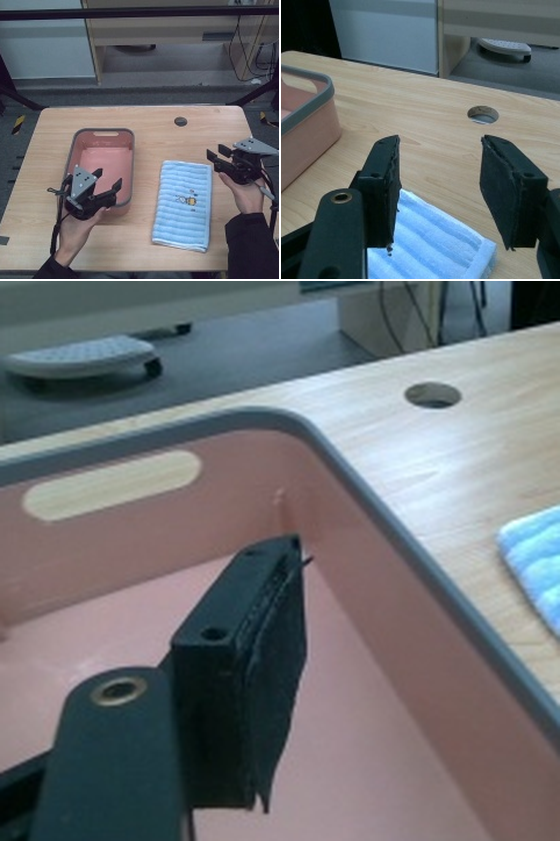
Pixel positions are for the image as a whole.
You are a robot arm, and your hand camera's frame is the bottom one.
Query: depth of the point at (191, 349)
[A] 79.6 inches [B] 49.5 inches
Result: A
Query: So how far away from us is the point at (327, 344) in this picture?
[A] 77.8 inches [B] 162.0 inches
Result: A
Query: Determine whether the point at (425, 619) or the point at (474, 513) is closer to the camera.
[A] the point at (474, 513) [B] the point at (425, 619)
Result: B
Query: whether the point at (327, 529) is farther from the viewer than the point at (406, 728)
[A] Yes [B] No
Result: A
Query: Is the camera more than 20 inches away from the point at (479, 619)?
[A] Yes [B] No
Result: B
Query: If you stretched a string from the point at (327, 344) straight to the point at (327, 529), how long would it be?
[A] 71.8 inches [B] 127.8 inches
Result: A
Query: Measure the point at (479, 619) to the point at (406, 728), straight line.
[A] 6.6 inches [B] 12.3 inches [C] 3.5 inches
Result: C
